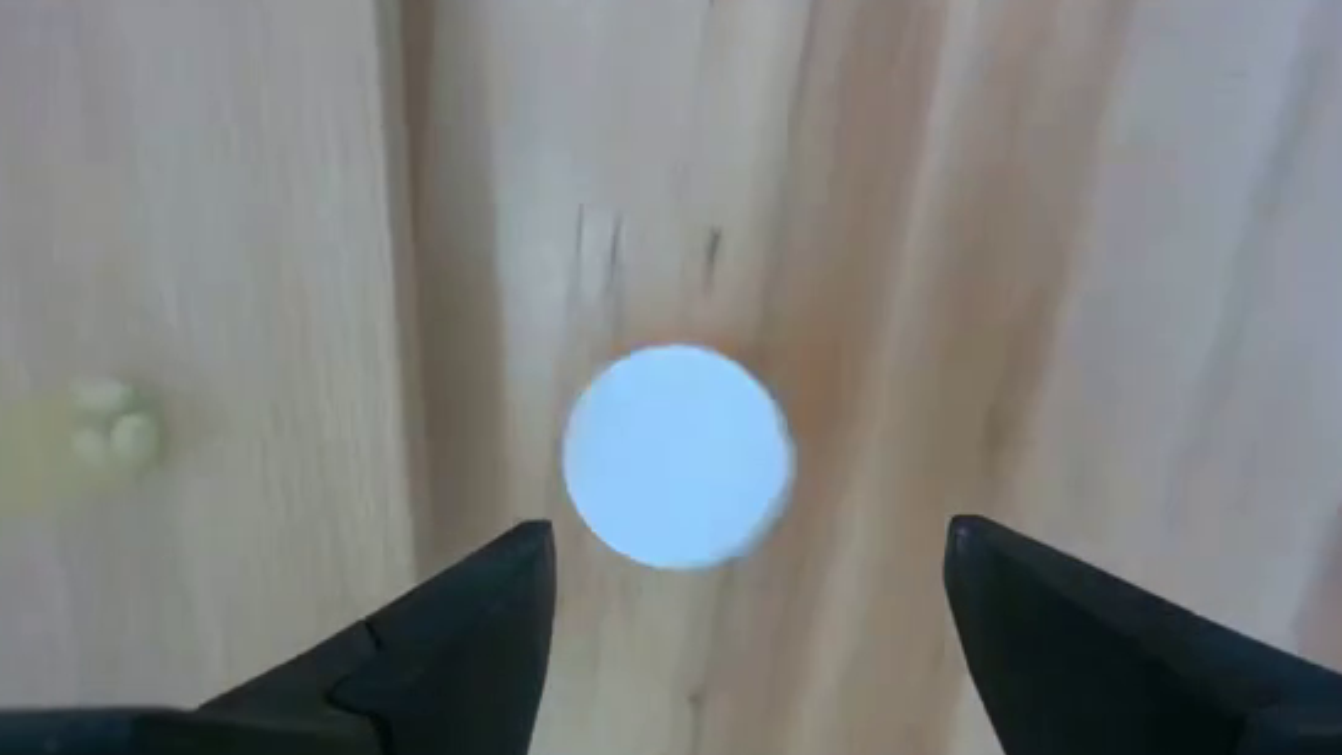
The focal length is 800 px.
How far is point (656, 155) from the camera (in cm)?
21.1
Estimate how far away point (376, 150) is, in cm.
17.3
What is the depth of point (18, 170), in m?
0.18
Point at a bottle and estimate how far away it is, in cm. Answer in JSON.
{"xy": [675, 454], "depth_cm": 15.8}
